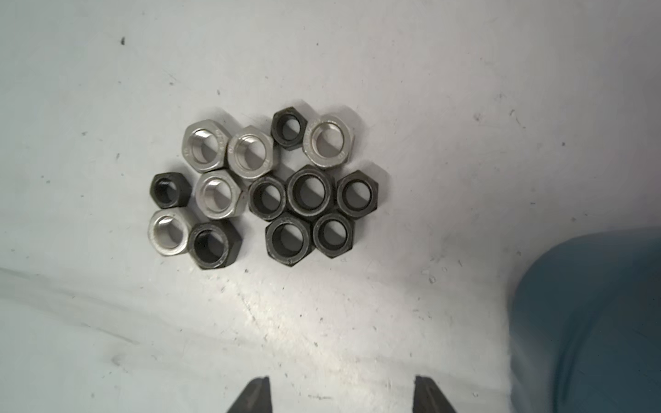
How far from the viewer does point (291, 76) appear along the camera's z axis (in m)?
0.16

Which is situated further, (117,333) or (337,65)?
(117,333)

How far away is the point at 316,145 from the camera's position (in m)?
0.16

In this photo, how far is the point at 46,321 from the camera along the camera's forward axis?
0.19 metres

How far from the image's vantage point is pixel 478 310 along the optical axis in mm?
152

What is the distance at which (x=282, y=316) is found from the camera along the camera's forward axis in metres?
0.17

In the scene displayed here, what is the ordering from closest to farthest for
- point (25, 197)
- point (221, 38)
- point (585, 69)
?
point (585, 69) → point (221, 38) → point (25, 197)

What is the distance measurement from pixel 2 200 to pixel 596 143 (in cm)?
32.4

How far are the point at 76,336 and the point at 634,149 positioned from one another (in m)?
0.31

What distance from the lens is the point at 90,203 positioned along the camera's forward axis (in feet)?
0.60

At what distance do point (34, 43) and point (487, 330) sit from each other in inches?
11.24

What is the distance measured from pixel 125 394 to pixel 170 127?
0.15m

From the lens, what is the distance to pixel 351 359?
163 mm

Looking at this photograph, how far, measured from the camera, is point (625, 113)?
0.14 m

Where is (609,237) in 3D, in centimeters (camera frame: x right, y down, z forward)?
(13.4, 1.4, 14.1)

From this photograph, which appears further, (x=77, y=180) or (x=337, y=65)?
(x=77, y=180)

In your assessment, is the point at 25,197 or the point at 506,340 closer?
the point at 506,340

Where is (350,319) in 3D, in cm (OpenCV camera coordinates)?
(1.1, 5.6, 16.3)

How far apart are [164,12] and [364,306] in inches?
7.06

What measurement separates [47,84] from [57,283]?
4.19 inches

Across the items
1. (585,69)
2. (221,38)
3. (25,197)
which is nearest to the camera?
(585,69)

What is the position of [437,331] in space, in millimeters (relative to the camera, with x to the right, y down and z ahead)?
(56, 61, 155)

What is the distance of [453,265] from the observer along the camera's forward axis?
0.15 metres
